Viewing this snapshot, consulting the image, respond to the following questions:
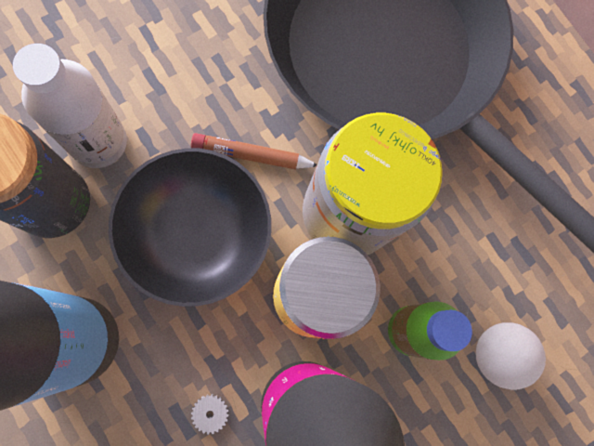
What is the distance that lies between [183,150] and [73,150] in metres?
0.091

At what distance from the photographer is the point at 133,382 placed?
46.9 centimetres

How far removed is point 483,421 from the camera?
487mm

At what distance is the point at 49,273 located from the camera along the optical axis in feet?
1.577

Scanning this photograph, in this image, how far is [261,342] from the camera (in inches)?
19.07

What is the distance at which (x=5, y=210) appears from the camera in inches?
14.81

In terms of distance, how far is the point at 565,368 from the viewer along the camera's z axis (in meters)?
0.503

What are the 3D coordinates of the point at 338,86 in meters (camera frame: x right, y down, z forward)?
(0.041, -0.135, 0.535)

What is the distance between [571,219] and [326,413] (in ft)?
1.017

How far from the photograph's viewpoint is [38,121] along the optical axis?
15.76 inches

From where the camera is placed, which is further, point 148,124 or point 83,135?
point 148,124

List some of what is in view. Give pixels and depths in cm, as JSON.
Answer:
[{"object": "marker", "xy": [251, 151], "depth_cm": 50.3}, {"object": "bottle", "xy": [429, 331], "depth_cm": 40.5}, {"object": "bowl", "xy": [189, 227], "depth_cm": 49.5}, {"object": "can", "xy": [327, 289], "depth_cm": 38.8}]

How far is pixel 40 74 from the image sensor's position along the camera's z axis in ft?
1.187

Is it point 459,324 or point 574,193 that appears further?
point 574,193

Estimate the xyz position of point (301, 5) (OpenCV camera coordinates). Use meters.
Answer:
(0.004, -0.221, 0.549)

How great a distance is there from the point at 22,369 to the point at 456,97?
44.8cm

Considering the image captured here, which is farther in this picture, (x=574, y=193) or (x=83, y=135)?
(x=574, y=193)

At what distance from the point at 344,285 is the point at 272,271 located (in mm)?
122
